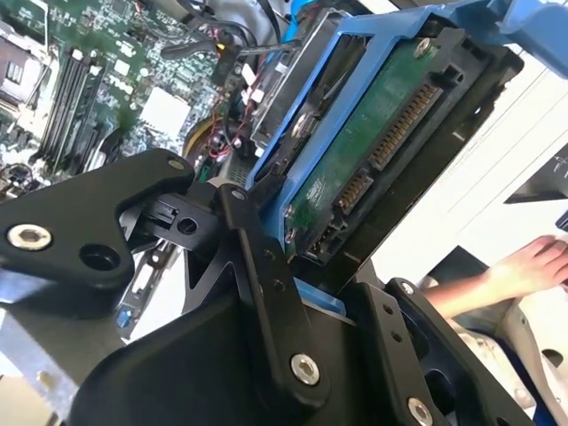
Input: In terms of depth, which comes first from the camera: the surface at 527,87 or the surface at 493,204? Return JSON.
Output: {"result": "surface at 527,87"}
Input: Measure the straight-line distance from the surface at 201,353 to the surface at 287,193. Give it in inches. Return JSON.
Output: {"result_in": 2.9}
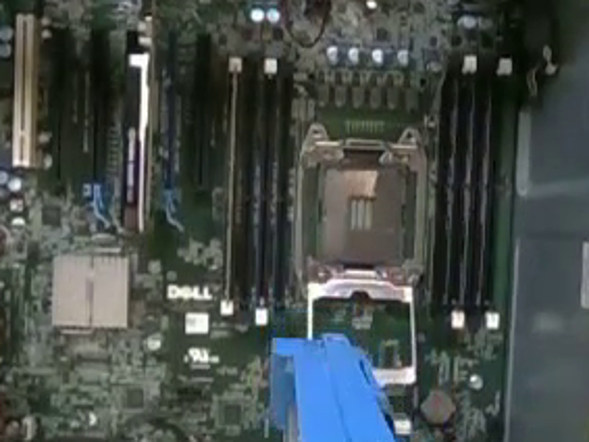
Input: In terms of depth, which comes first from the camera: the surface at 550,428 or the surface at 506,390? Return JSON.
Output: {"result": "surface at 550,428"}
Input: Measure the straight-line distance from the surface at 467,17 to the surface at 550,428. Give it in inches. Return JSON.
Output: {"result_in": 9.5}
